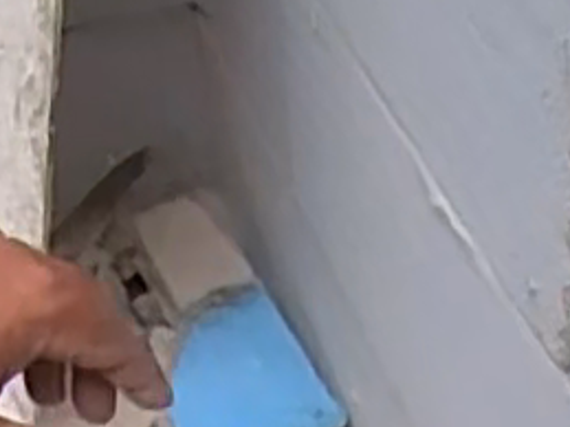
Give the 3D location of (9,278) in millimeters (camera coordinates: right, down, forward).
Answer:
(-97, 23, 490)

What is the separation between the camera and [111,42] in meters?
1.14

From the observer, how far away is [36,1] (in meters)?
0.69

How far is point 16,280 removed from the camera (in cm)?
49.2

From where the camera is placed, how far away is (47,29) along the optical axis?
693 millimetres

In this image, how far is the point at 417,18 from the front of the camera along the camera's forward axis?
64.4 centimetres

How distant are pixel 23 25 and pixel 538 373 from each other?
0.32 meters

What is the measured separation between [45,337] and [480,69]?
0.21 metres

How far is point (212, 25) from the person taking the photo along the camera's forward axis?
1091 millimetres

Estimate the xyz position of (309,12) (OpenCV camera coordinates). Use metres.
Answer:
(0.014, -0.114, 0.760)

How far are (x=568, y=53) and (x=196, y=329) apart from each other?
0.53 meters

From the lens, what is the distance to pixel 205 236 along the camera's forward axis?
1066 millimetres

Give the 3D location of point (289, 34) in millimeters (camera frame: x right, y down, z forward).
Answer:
(3, -108, 810)

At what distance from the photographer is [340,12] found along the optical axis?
0.72 m

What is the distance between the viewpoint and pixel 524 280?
539 millimetres
